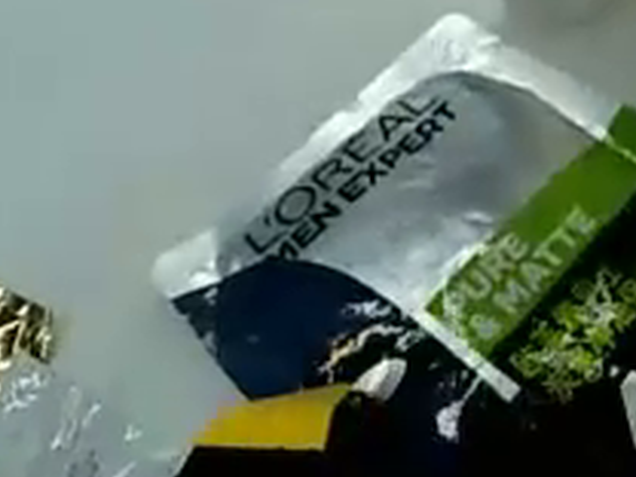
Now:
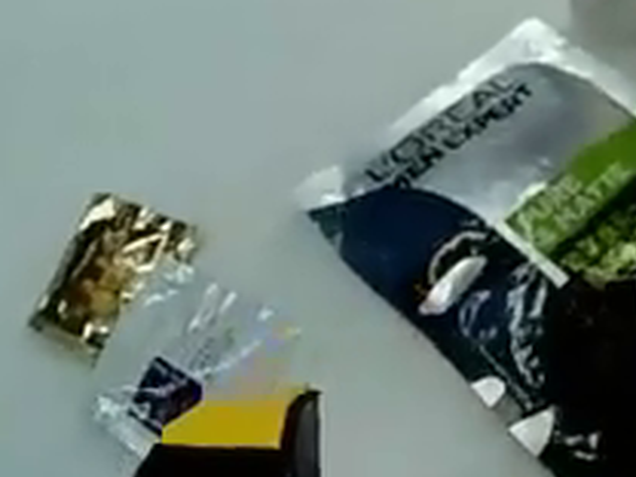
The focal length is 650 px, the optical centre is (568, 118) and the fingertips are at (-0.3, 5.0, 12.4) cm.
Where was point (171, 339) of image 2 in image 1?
[34, 461]
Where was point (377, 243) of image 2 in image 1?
[261, 343]
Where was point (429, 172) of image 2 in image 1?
[322, 237]
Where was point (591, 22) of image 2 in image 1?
[529, 10]
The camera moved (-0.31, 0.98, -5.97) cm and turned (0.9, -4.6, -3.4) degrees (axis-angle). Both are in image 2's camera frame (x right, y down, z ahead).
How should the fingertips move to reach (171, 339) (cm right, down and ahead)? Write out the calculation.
Same point in image 1: (34, 461)
Lens distortion: too large to triangulate
Depth by eye ~ 17.3 cm
Right of the camera ~ -12.9 cm
Down from the camera ~ 7.2 cm
Offset = (right, down, depth) - fingertips = (-12.9, 7.2, 17.3) - (-0.3, 5.0, 12.4) = (-12.6, 2.2, 4.9) cm
Is that point where the fingertips would close? no
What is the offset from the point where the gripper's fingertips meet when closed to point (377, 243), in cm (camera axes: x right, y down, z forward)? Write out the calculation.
Same point in image 1: (261, 343)
Lens distortion: too large to triangulate
Depth by eye ~ 19.5 cm
Right of the camera ~ -6.0 cm
Down from the camera ~ 3.9 cm
Offset = (right, down, depth) - fingertips = (-6.0, 3.9, 19.5) - (-0.3, 5.0, 12.4) = (-5.7, -1.1, 7.1) cm
Is that point where the fingertips would close? no
